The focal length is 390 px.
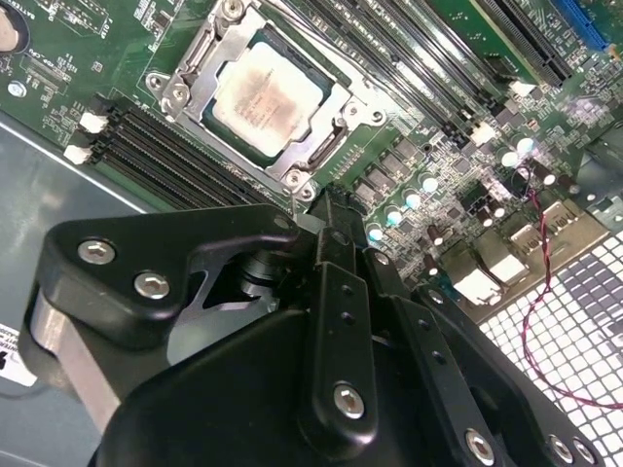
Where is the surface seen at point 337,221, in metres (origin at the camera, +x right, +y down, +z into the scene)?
(0.010, -0.004, 0.134)

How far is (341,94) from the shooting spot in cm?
18.0

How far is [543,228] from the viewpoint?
0.618ft

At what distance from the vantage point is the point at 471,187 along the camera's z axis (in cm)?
21.2

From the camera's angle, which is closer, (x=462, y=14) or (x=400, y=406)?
(x=400, y=406)

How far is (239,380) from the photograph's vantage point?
65 millimetres

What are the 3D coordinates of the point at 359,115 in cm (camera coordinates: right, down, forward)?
(2.4, -5.7, 18.7)

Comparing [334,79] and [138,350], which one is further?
[334,79]

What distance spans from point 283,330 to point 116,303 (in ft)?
0.11

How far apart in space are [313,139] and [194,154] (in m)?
0.06

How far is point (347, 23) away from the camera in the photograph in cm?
16.9

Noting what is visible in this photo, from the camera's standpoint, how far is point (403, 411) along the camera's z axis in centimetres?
7.4

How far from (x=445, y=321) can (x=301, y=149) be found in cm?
11.9

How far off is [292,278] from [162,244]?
0.04 metres

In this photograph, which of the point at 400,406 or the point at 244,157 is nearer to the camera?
the point at 400,406

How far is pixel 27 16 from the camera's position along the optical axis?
172mm

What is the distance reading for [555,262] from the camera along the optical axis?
19.9 centimetres
